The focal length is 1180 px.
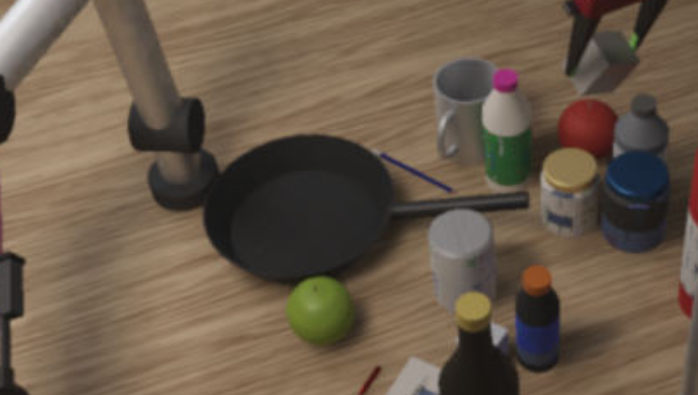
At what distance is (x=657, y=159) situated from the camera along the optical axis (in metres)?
1.36

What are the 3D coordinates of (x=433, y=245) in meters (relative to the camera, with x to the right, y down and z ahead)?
(0.094, 0.054, 1.318)

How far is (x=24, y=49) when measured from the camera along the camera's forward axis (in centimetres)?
118.7

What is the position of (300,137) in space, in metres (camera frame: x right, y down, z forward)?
(-0.063, -0.079, 1.555)

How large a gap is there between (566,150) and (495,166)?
0.334ft

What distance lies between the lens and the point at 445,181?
1.53m

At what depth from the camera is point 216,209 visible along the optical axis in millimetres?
1504

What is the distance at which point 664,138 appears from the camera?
1387mm

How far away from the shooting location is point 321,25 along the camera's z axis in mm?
1779

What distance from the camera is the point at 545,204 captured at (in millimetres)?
1420

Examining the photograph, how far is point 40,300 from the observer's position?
1477 millimetres

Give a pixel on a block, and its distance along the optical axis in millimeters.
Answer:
(604,64), 1069 millimeters
